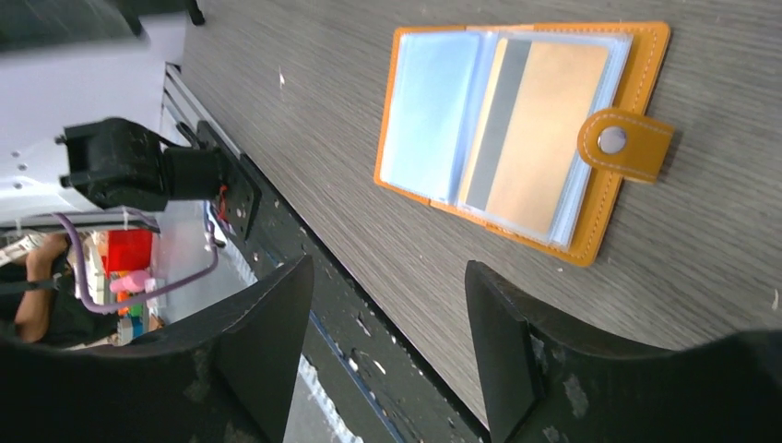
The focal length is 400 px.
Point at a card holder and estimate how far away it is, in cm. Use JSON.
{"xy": [622, 142], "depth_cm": 13.8}
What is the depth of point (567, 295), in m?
0.192
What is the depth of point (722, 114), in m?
0.146
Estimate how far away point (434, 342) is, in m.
0.258
